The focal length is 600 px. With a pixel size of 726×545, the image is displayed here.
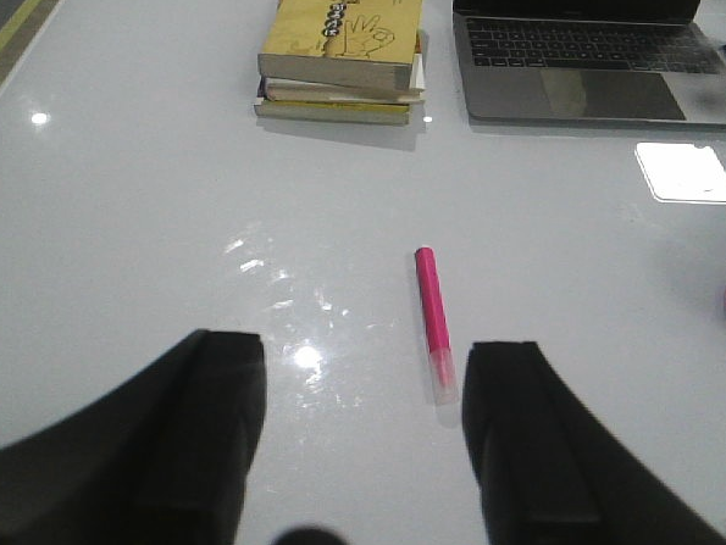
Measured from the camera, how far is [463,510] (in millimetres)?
366

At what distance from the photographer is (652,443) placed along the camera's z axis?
1.298 ft

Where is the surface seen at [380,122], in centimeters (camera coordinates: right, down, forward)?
(1.7, -15.0, 59.0)

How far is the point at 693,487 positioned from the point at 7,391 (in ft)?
1.45

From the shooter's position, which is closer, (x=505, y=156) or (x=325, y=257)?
(x=325, y=257)

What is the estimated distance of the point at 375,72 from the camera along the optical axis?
550mm

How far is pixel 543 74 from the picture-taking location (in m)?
0.64

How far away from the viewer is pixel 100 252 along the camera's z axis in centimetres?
47.7

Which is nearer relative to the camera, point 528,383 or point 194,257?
point 528,383

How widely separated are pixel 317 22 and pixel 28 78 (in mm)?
303

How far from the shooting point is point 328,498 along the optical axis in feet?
1.21

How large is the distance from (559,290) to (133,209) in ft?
1.17

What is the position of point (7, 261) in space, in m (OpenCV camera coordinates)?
(-0.272, -0.009, 0.469)

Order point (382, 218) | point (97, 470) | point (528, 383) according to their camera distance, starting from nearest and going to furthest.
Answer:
point (97, 470) < point (528, 383) < point (382, 218)

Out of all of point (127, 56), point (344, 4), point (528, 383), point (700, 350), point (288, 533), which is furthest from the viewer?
point (127, 56)

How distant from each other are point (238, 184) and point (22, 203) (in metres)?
0.18

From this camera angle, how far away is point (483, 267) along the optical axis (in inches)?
18.92

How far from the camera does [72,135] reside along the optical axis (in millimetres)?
562

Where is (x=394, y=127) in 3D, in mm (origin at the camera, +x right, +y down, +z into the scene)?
(32, -145, 589)

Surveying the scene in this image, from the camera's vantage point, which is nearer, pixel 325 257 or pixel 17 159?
pixel 325 257

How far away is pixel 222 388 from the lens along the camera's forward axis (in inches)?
3.91

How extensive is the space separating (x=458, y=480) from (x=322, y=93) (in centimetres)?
37.4
